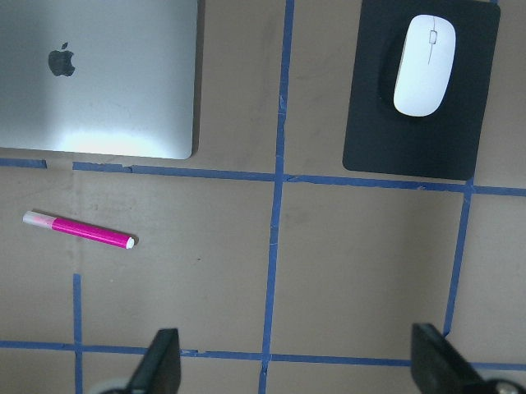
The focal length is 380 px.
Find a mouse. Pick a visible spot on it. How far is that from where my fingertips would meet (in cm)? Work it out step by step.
Where the fingertips would meet: pixel (293, 337), depth ≈ 16.0 cm
Mouse: pixel (428, 52), depth ≈ 42.5 cm
Ahead = object depth - fingertip depth = 42.5 - 16.0 = 26.5 cm
Right of the fingertips ≈ 16.9 cm
Down from the fingertips ≈ -21.9 cm
Straight-line distance = √(ahead² + right² + down²) = √(26.5² + 16.9² + (-21.9)²) = 38.3 cm
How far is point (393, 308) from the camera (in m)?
0.50
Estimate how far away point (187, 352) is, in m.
0.50
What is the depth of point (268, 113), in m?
0.46
